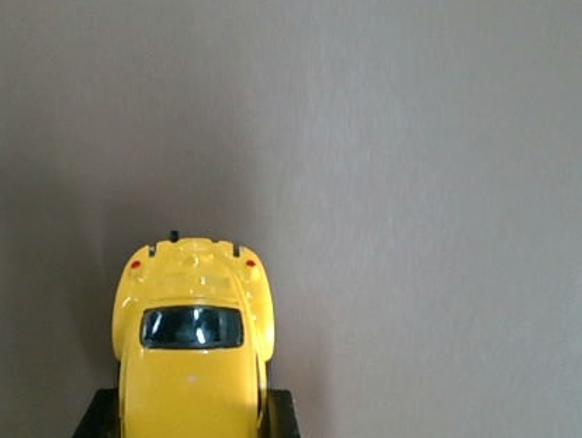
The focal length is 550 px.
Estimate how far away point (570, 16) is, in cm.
16.5
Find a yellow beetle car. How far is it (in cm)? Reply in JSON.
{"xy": [191, 311], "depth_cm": 13.8}
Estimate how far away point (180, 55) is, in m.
0.164
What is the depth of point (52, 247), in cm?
16.8
